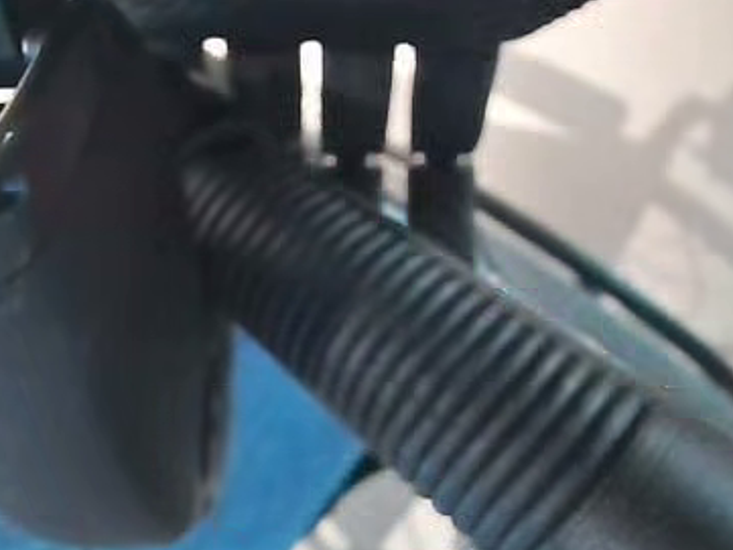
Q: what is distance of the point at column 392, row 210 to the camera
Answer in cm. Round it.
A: 12 centimeters
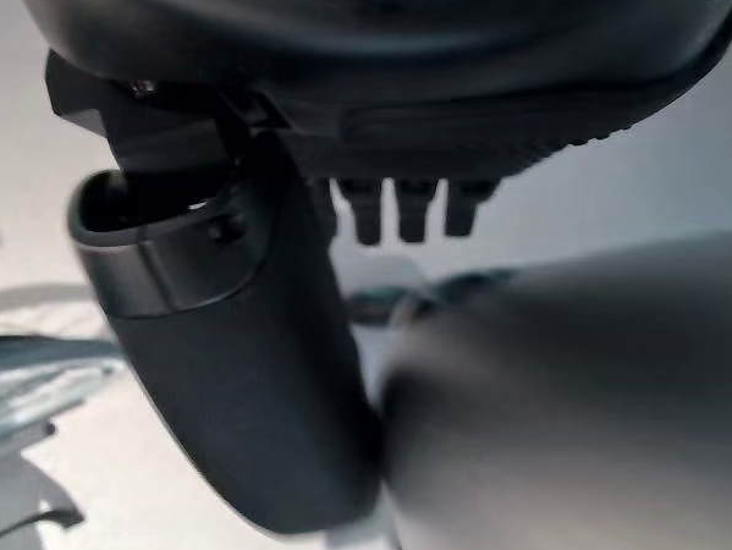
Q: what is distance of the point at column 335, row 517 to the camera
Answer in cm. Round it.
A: 9 centimeters
